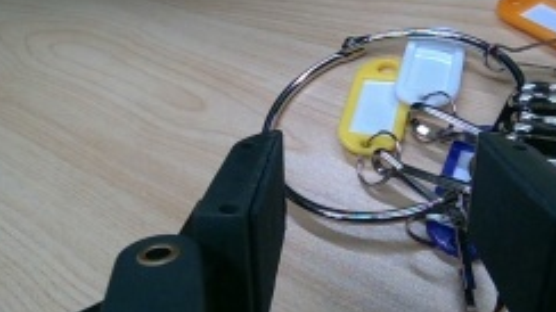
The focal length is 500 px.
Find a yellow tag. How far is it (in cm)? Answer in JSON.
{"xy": [374, 112], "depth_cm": 16.9}
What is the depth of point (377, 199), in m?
0.152
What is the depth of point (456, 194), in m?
0.137
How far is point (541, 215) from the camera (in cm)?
7.4
